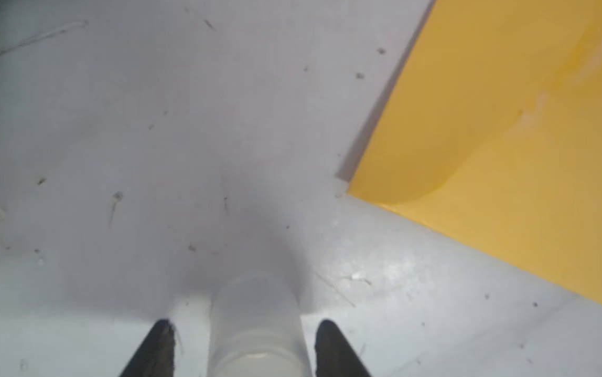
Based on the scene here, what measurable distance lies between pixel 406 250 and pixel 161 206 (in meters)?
0.070

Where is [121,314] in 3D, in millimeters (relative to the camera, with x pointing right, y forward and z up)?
(-53, 101, -34)

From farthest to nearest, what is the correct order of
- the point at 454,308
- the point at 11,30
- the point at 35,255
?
the point at 454,308 → the point at 35,255 → the point at 11,30

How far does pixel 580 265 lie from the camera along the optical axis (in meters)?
0.119

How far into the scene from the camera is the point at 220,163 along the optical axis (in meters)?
0.090

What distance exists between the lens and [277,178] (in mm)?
95

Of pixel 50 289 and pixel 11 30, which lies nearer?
pixel 11 30

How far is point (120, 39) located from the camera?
0.248ft

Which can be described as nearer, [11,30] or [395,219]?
[11,30]

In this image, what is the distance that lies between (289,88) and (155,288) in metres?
0.065

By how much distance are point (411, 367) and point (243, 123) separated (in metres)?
0.089

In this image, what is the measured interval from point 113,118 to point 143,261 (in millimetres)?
39

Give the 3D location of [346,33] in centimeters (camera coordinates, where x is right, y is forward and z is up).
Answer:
(1.1, 8.4, 3.5)

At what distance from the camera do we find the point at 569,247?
0.381 feet

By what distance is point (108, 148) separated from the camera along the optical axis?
8.4 centimetres

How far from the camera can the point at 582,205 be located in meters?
0.112

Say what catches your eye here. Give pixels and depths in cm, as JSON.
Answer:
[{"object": "translucent whitish cap", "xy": [258, 366], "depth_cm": 8.4}]

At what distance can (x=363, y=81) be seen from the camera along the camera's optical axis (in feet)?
0.293
